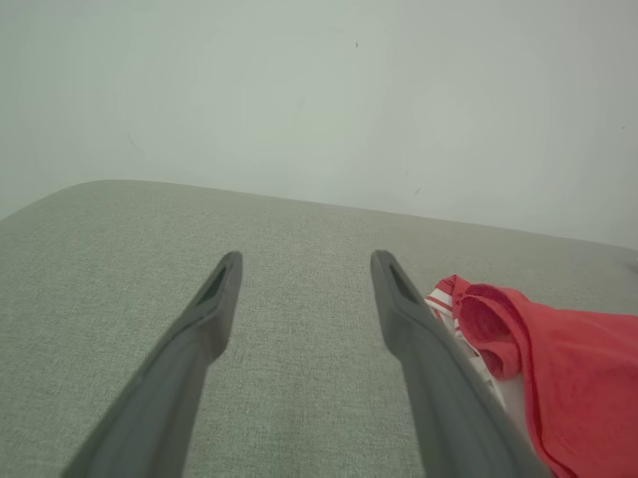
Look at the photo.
1. Compute the depth of point (465, 121) in camera coordinates.
A. 0.657m B. 0.413m C. 0.163m D. 0.259m
A
2. Compute the depth of point (373, 448) in camera coordinates.
A. 0.123m B. 0.190m
B
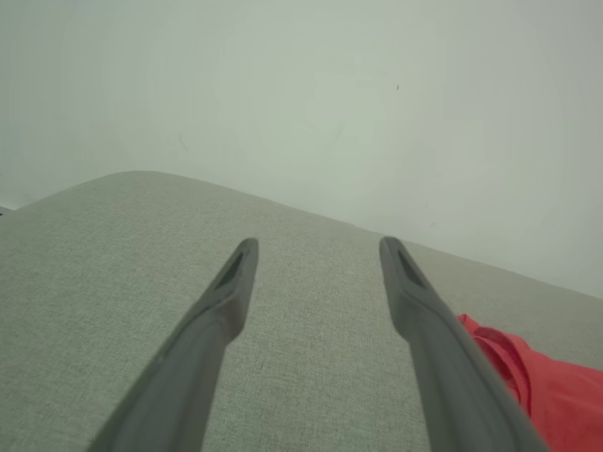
3. Compute the depth of point (537, 34) in camera coordinates.
A. 0.545m B. 1.090m C. 0.136m D. 0.272m
A
4. Compute the depth of point (27, 142) in camera coordinates.
A. 0.714m B. 0.333m C. 0.487m D. 1.045m
A
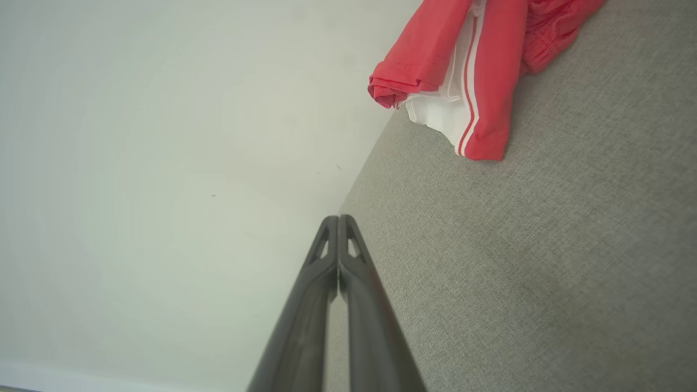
5. Compute the depth of point (395, 228) in camera coordinates.
A. 0.315m B. 0.589m
A
6. Compute the depth of point (592, 194) in camera coordinates.
A. 0.145m B. 0.246m C. 0.085m
A
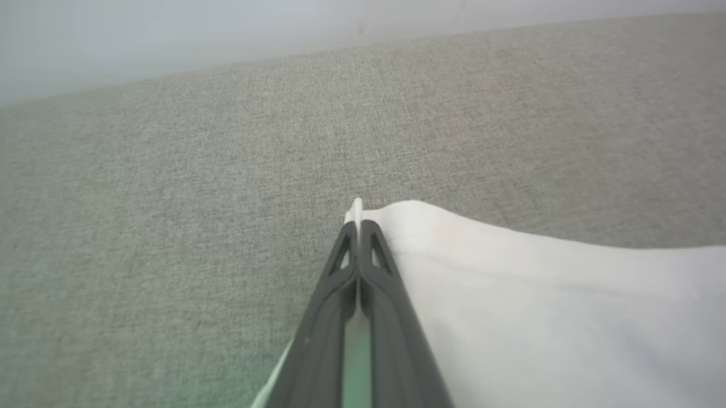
7. Compute the depth of point (290, 12) in camera coordinates.
A. 0.520m B. 0.306m C. 0.884m D. 1.501m
B
8. Compute the depth of point (676, 89) in camera coordinates.
A. 0.099m B. 0.143m C. 0.069m D. 0.048m
B
